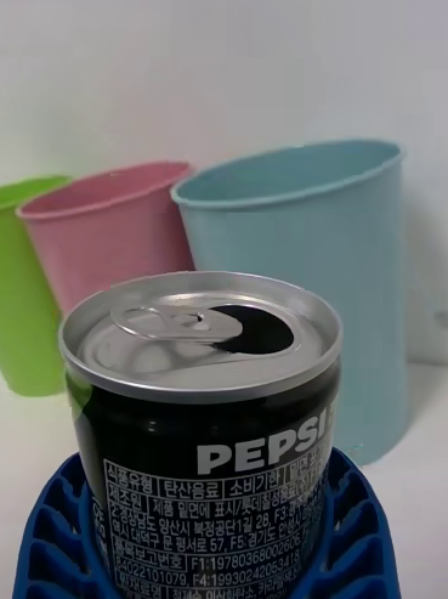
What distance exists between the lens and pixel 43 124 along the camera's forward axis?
56.2 centimetres

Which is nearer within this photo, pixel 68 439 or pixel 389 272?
pixel 389 272

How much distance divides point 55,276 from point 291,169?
22.8cm

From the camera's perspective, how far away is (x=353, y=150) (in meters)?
0.385

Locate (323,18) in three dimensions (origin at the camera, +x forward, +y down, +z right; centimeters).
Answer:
(37.5, -22.2, 7.9)

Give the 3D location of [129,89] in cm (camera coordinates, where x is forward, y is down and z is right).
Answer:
(48.5, -21.7, -9.8)

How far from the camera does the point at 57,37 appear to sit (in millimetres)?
496

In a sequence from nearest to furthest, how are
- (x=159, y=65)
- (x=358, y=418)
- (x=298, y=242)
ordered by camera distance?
(x=298, y=242) < (x=358, y=418) < (x=159, y=65)

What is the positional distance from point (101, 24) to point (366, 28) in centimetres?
26.1

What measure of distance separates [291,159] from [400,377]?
19.9cm

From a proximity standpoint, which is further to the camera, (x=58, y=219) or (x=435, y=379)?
(x=435, y=379)

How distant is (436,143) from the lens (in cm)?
38.1

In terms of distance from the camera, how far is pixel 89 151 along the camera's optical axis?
549 millimetres

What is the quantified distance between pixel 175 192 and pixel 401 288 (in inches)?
6.93

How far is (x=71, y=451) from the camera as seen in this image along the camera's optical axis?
18.59 inches

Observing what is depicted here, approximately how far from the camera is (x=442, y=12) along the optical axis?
0.340 meters

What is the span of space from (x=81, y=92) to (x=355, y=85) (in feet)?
0.974

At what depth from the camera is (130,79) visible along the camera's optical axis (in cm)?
48.0

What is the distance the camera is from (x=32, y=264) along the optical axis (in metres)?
0.489

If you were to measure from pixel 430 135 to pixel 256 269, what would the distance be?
0.195 m

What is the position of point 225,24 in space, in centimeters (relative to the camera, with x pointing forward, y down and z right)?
(41.1, -24.0, 0.1)

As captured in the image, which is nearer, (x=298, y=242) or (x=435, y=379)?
(x=298, y=242)

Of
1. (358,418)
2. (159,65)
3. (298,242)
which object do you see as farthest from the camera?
(159,65)
